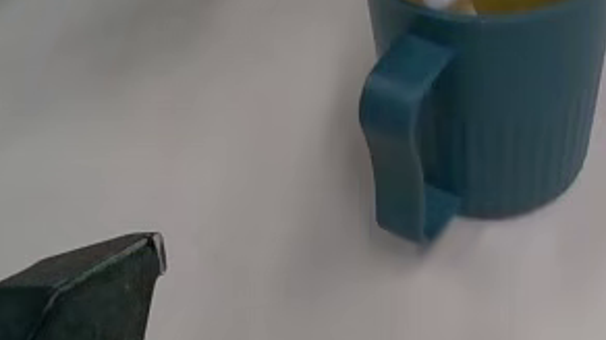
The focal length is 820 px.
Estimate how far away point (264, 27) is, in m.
0.356
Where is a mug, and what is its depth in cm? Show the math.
Location: (476, 104)
Opposite edges: (377, 54), (602, 52)
Size in the image = sqrt((602 - 377)^2 + (54 - 52)^2) = 225 px
Real size ≈ 6.9 cm
Depth = focal length * real size / size in the image = 820 * 6.9 / 225 = 25.1 cm
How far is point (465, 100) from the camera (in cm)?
23.6
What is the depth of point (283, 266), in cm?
28.2
